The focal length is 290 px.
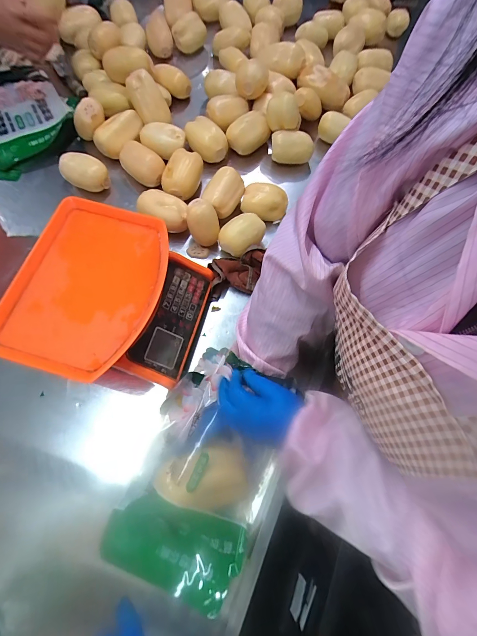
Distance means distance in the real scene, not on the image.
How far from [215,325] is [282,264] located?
227mm

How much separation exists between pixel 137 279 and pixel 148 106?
0.47 metres

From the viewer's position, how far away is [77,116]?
0.64 metres

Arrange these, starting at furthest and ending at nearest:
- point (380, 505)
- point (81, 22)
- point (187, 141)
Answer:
point (81, 22) > point (187, 141) > point (380, 505)

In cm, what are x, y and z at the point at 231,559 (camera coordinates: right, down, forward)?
(-1.0, 33.9, 41.1)

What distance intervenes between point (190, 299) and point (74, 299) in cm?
18.8

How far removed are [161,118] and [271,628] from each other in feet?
3.72

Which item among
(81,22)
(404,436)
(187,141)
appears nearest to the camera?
(404,436)

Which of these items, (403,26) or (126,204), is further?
(403,26)

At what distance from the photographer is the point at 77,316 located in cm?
45.8

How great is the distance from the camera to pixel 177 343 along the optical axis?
0.52 m

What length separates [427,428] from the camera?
21.5 centimetres

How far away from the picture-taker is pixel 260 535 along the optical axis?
45.0 cm

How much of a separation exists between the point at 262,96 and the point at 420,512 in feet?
2.71

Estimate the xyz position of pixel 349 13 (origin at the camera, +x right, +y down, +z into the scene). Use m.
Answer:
(0.312, -0.856, 0.823)

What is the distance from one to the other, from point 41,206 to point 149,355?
0.47 m

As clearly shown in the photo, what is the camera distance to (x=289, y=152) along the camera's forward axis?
682 millimetres

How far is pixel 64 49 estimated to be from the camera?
0.78 meters

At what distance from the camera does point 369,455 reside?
0.31m

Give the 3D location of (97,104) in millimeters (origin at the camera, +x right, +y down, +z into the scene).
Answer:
(-305, -462, 636)

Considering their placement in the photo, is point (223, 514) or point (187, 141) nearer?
point (223, 514)

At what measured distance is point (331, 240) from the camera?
34.4 centimetres

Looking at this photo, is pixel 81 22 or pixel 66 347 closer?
pixel 66 347
